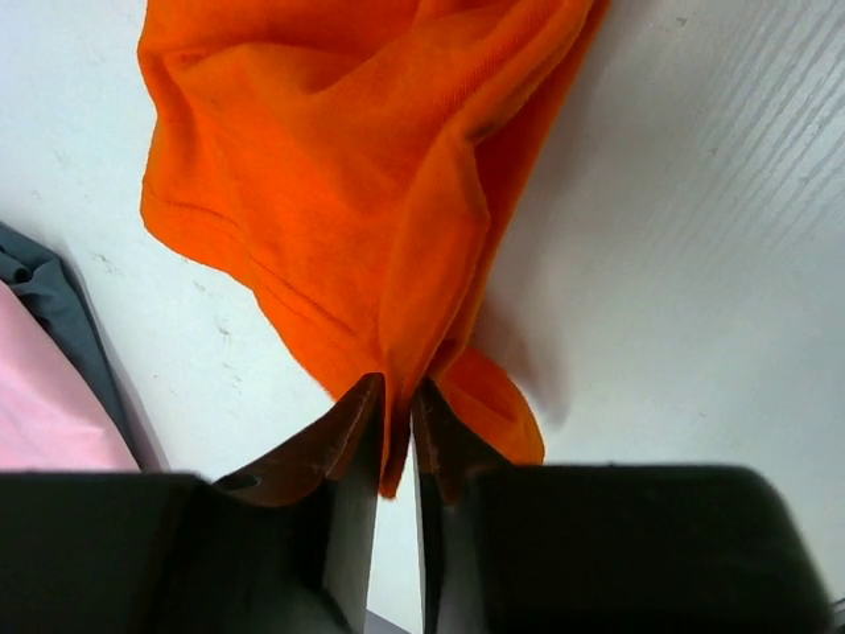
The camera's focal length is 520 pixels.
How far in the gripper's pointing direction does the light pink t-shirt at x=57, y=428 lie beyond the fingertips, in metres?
0.091 m
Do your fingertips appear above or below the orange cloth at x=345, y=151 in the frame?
below
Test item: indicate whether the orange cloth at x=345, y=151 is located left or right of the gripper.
left
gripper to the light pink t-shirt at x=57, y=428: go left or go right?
left
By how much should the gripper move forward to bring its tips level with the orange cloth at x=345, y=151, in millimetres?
62 mm
